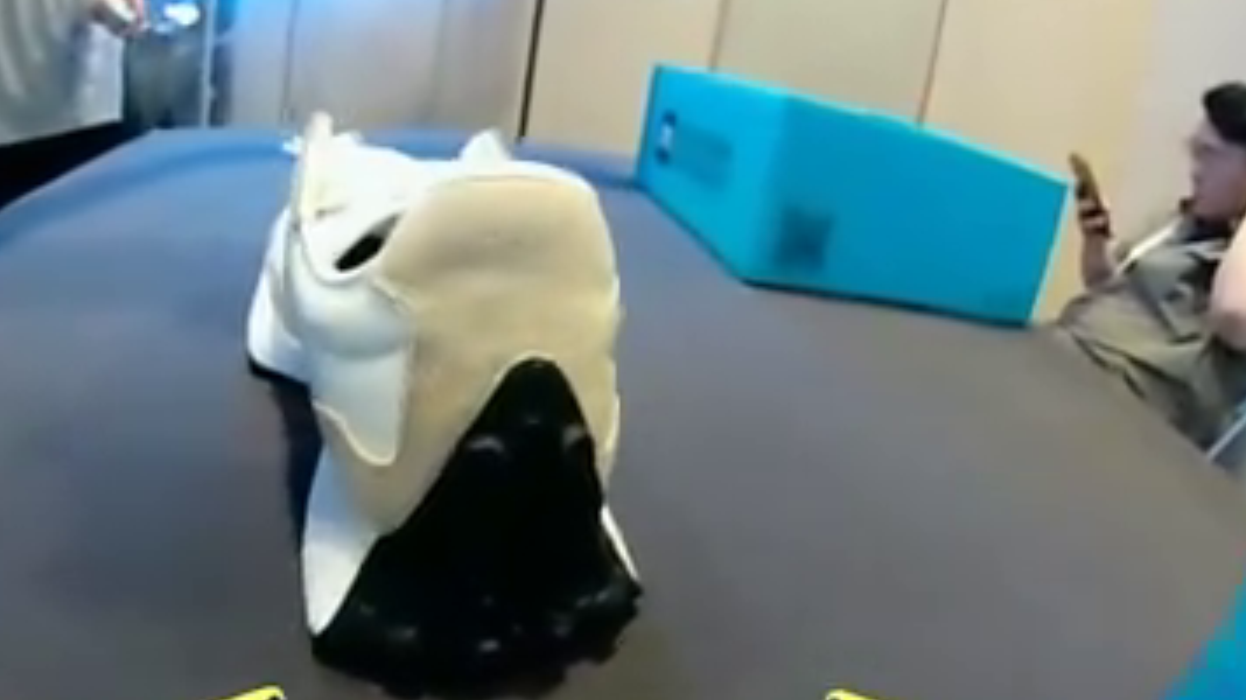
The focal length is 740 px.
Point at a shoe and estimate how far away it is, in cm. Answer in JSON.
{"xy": [442, 309], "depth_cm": 15.2}
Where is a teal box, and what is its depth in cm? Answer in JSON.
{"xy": [824, 197], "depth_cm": 48.9}
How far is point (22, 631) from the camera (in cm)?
16.3
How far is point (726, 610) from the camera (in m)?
0.219
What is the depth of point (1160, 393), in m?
0.952
